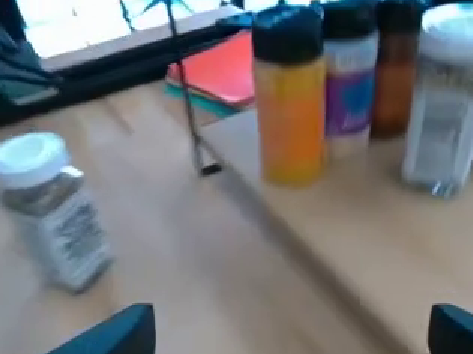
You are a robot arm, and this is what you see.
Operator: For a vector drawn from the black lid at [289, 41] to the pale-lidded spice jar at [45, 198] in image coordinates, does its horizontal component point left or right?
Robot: left
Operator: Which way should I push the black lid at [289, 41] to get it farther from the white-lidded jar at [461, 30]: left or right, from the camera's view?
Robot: left
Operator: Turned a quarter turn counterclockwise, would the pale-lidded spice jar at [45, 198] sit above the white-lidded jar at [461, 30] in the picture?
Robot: no
